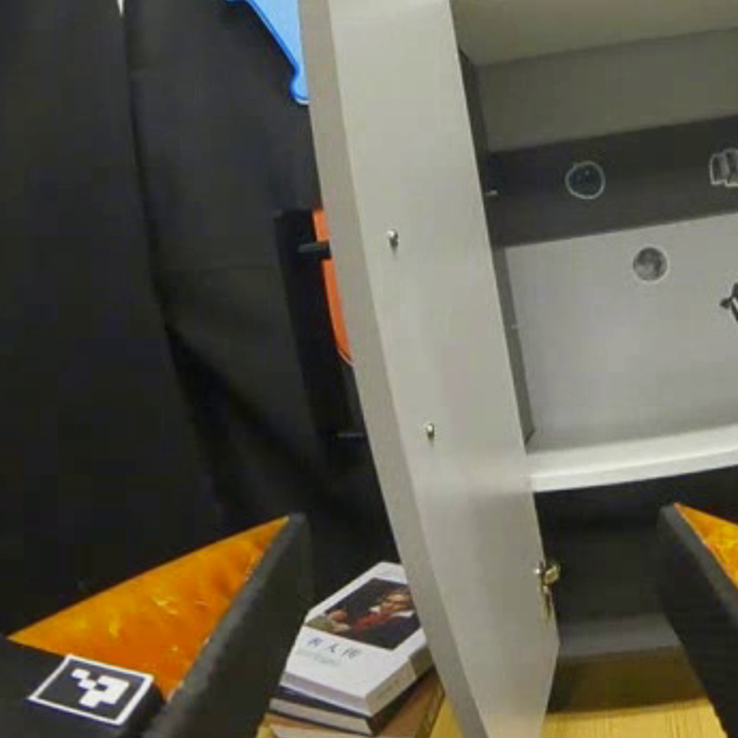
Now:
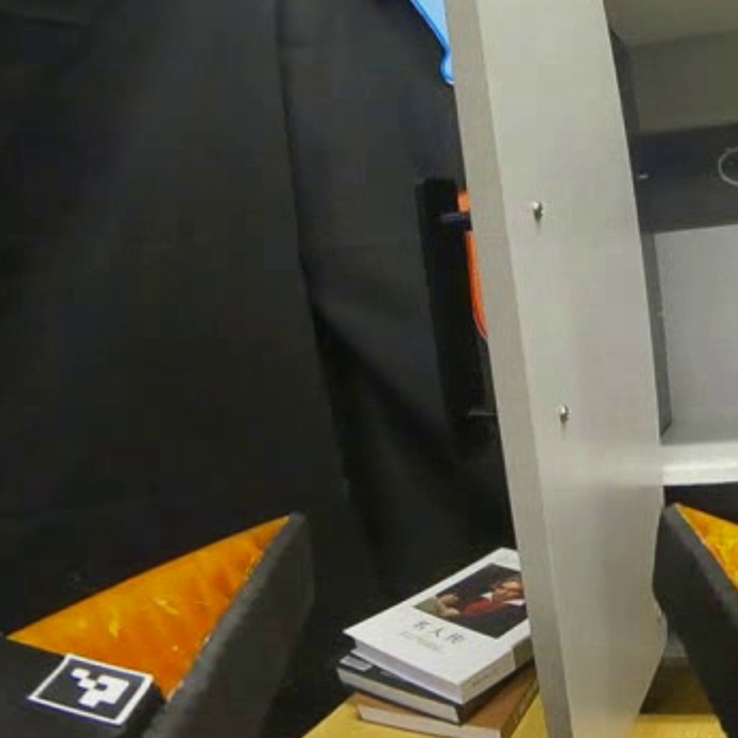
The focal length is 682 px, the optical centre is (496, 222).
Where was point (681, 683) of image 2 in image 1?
[584, 681]
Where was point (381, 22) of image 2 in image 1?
[231, 40]
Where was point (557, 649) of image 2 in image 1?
[456, 656]
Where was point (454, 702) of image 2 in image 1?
[363, 715]
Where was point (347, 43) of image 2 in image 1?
[197, 63]
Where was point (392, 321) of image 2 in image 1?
[250, 345]
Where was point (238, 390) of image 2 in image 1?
[102, 418]
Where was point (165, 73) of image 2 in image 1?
[18, 94]
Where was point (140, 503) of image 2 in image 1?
[20, 539]
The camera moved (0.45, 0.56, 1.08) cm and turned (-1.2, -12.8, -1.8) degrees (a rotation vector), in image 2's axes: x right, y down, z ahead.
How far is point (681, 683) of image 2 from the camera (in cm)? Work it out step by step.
In image 1: (584, 681)
Lens distortion: too large to triangulate
Depth ≈ 51.2 cm
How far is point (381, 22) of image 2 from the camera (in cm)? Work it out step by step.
In image 1: (231, 40)
Lens distortion: too large to triangulate
Depth ≈ 106.5 cm
